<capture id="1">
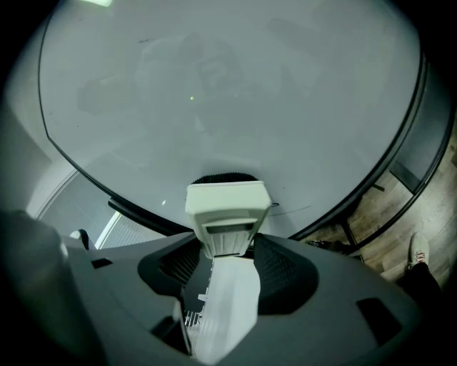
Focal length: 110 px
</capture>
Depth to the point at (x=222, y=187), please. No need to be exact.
6 centimeters
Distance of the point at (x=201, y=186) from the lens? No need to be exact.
6 centimeters
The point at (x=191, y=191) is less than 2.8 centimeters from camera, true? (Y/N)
N
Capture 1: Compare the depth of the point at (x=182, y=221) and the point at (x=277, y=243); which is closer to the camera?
The point at (x=277, y=243)
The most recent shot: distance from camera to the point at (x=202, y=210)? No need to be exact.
6 centimeters
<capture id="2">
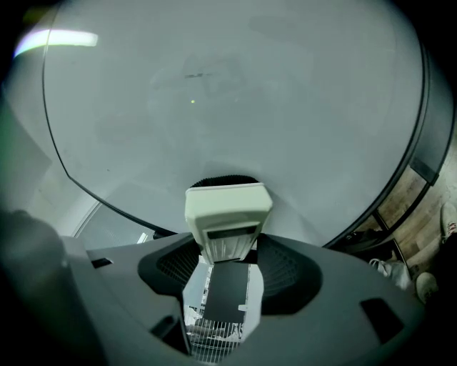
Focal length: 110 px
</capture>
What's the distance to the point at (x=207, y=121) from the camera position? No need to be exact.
6 centimeters
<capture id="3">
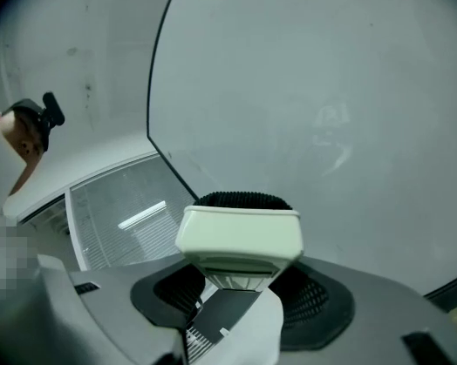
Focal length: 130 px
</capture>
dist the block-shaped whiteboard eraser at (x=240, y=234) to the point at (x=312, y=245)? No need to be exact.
21 centimeters
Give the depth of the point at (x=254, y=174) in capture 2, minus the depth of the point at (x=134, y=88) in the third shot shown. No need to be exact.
-147 centimeters
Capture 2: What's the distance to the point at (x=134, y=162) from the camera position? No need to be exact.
9 centimeters
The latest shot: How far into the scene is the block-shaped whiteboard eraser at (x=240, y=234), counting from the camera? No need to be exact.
6 centimeters
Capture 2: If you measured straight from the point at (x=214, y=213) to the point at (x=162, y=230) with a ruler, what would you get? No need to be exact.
17 centimeters
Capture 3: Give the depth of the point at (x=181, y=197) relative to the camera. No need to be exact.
116 centimeters
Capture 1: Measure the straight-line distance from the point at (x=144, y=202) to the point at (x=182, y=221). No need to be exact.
6 centimeters
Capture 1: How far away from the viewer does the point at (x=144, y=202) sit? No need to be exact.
13 centimeters
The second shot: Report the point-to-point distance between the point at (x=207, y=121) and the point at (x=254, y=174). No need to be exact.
6 centimeters
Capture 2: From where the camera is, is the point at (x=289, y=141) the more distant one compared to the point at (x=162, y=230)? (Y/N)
N
